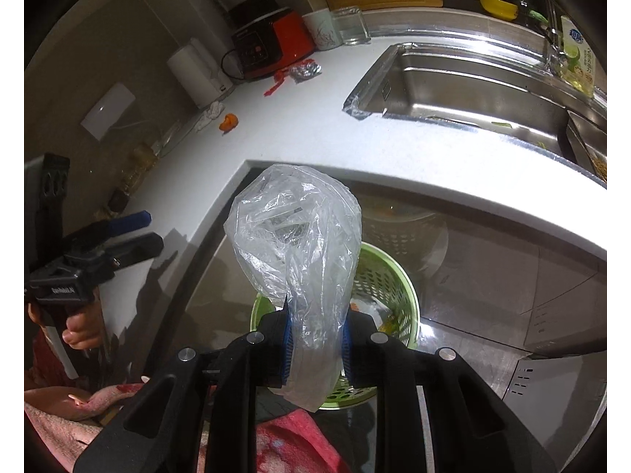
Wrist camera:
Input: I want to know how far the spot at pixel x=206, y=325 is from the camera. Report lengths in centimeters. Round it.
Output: around 32 cm
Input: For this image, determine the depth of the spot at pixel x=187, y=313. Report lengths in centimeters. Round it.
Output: around 28 cm
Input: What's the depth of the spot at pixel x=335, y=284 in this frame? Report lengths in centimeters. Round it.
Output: around 10 cm
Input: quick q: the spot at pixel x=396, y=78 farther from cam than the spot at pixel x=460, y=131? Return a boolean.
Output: true
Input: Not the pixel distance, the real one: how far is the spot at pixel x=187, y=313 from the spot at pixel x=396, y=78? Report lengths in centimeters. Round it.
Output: around 62 cm
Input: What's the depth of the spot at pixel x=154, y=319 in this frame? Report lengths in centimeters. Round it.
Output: around 24 cm
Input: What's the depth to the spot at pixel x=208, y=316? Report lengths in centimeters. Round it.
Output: around 32 cm
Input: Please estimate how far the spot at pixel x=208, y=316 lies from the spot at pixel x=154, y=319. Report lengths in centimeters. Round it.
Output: around 10 cm
